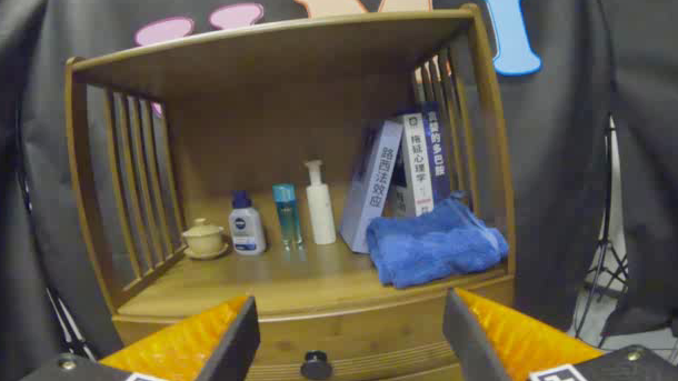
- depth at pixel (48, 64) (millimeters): 608
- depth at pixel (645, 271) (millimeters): 841
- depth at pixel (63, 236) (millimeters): 657
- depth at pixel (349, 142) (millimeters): 742
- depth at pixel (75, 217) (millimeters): 664
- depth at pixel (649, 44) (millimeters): 682
